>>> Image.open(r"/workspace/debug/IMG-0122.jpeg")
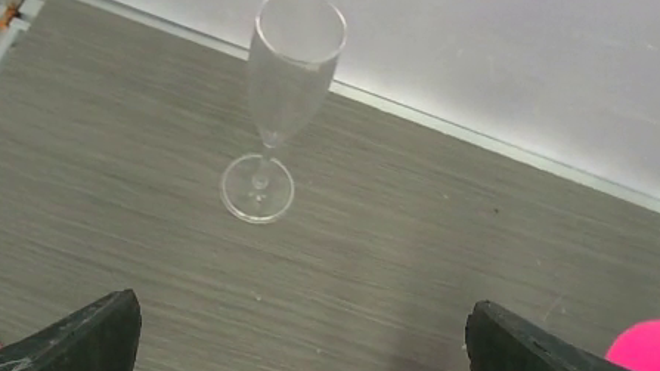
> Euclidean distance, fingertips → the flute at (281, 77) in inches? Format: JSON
{"answer_in": 8.7}
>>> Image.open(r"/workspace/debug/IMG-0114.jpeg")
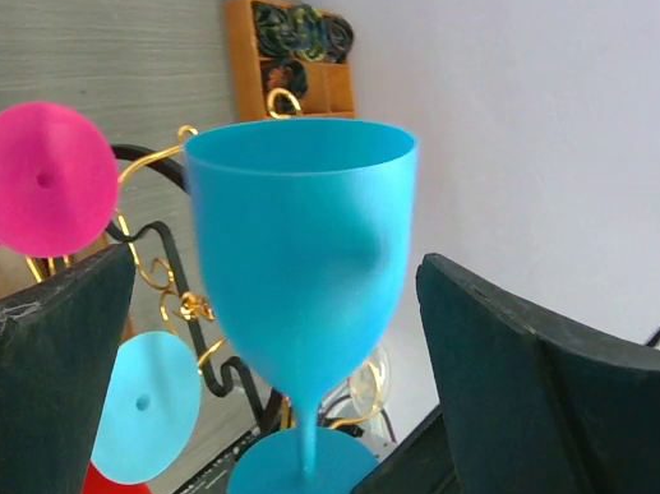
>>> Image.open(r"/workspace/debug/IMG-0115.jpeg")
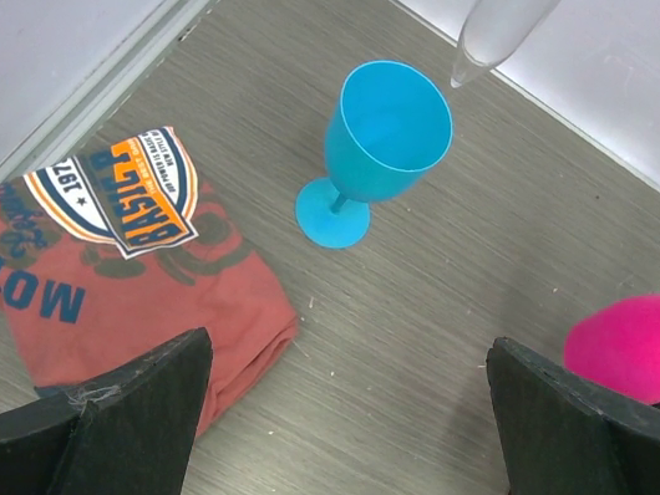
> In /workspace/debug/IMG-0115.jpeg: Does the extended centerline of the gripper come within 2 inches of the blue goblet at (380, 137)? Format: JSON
{"answer": false}
